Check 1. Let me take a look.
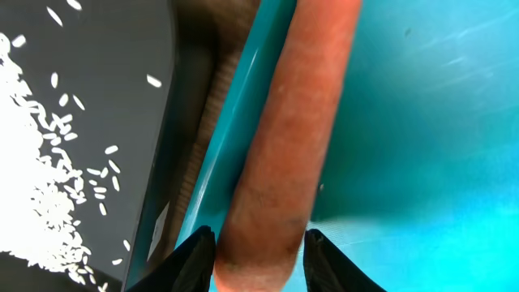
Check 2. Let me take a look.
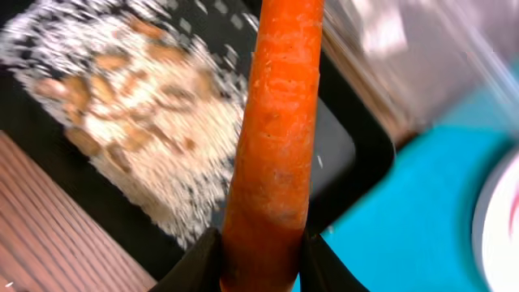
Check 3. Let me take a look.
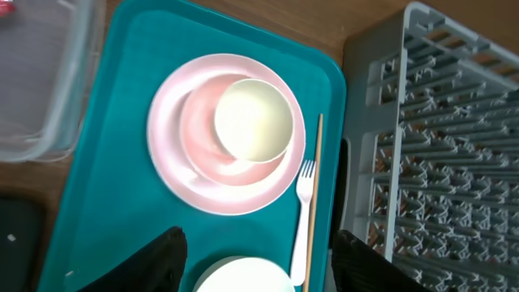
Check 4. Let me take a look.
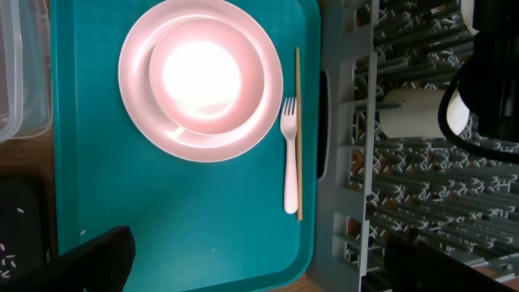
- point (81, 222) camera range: 0.281 m
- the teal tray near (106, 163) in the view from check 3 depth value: 0.274 m
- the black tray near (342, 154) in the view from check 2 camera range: 0.221 m
